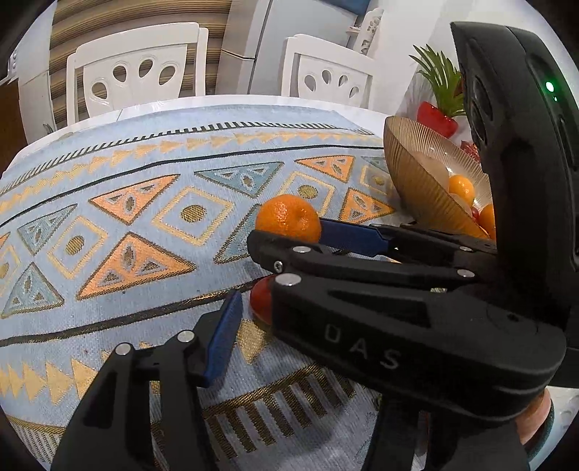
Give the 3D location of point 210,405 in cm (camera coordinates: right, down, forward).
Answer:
(-3.9, 8.2, 8.3)

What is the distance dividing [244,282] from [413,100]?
2.821 feet

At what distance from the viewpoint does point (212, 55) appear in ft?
3.509

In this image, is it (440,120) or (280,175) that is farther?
(440,120)

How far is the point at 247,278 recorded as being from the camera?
134mm

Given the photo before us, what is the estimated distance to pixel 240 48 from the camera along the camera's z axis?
0.745m

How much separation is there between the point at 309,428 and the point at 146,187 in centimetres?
20.1

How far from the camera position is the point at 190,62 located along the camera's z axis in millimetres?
410

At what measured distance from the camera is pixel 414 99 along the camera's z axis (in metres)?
0.607

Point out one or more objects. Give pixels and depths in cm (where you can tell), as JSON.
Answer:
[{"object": "small red fruit", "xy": [261, 301], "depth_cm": 11.0}, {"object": "ribbed golden glass bowl", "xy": [409, 181]}]

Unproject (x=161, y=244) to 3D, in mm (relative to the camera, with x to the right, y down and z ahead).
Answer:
(-85, 3, 130)

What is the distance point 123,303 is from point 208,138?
0.185 meters

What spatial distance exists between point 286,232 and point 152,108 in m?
0.349

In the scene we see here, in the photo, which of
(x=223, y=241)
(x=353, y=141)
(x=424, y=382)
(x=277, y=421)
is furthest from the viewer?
(x=353, y=141)

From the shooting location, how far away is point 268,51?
29.39 inches

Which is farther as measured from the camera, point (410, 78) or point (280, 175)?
point (410, 78)

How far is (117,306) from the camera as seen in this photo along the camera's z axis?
9.7cm

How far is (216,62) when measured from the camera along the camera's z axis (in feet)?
3.681
